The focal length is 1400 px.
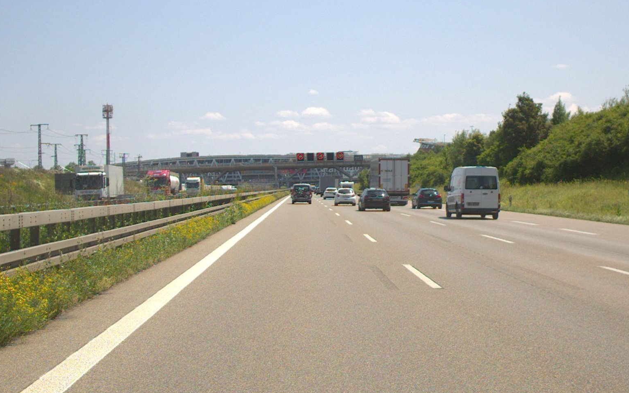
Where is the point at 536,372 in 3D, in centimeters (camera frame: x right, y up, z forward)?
(184, -145, 1160)

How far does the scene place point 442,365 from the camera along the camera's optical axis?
1200cm

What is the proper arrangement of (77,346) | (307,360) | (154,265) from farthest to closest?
(154,265), (77,346), (307,360)

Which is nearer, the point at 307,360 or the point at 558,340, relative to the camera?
the point at 307,360

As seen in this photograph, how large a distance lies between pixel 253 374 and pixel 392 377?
113 centimetres

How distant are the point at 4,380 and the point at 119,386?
984 mm

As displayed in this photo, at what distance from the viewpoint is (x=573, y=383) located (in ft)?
35.7

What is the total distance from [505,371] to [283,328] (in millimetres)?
3874

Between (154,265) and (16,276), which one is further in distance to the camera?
(154,265)

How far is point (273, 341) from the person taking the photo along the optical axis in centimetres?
1374

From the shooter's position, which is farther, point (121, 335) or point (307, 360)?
point (121, 335)

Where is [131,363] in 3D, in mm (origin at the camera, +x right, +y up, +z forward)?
(-1572, -1425, 11983)

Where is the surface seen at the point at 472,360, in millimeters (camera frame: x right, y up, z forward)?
(1393, -1445, 12364)

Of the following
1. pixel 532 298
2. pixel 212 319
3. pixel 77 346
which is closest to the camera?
pixel 77 346

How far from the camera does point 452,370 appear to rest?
1167cm

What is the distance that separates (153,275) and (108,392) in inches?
521

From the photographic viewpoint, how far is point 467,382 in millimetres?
10923

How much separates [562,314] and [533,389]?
21.3ft

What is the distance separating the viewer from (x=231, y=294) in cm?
1962

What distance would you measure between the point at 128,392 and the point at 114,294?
911cm

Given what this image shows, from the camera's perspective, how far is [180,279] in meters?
22.4

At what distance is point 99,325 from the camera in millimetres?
15267

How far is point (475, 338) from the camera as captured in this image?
14.1 meters
